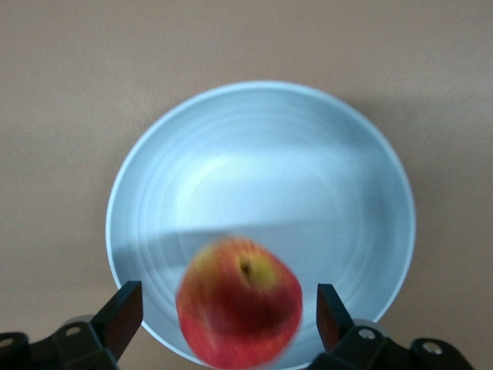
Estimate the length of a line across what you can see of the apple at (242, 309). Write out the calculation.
Real size ≈ 7.3 cm
Opposite edges: (184, 276), (293, 338)
Apparent size = √((293 − 184)² + (338 − 276)²) = 125 px
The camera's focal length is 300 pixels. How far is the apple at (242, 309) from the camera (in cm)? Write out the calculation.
Depth = focal length × real size ÷ apparent size = 300 × 7.3 ÷ 125 = 17.5 cm
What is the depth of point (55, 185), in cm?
20.8
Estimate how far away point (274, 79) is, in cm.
19.7
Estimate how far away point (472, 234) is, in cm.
22.6
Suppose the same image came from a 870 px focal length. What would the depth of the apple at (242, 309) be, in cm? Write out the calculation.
Depth = focal length × real size ÷ apparent size = 870 × 7.3 ÷ 125 = 50.8 cm
